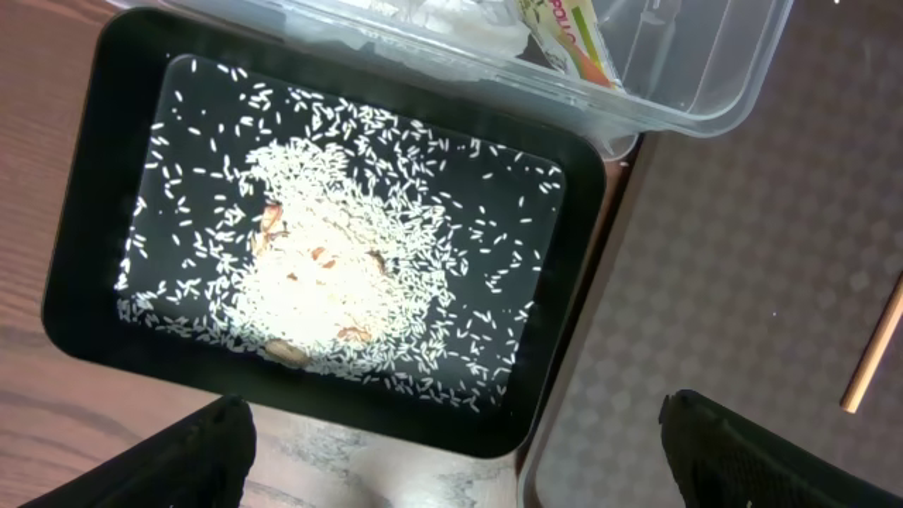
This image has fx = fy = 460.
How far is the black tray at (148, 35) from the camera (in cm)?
26.1
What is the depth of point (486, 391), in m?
0.296
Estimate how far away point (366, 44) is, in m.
0.222
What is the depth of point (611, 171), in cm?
28.6
